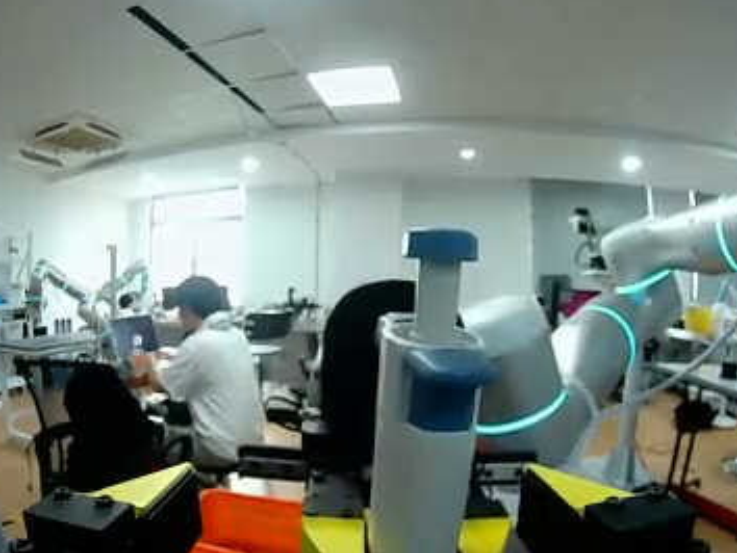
1. At what distance from the camera does the spot at pixel x=344, y=82 appear? A rough figure will do. Tell me briefly.
Roughly 10 ft.
2. Between the spot at pixel x=567, y=217 and the spot at pixel x=413, y=408, what's closest to the camera? Tell me briefly.
the spot at pixel x=413, y=408
3. Say the depth of the spot at pixel x=642, y=445. A rough figure will do. Tell me briefly.
Close to 9 ft.
4. Estimate the true distance between the spot at pixel x=413, y=408 and the spot at pixel x=344, y=82. A rough figure will do. Answer in a sentence.
I'd say 10 ft.
5. In this photo, does the spot at pixel x=107, y=175 lie less than 20 ft from the point the shot was taken from? Answer yes or no.
Yes.
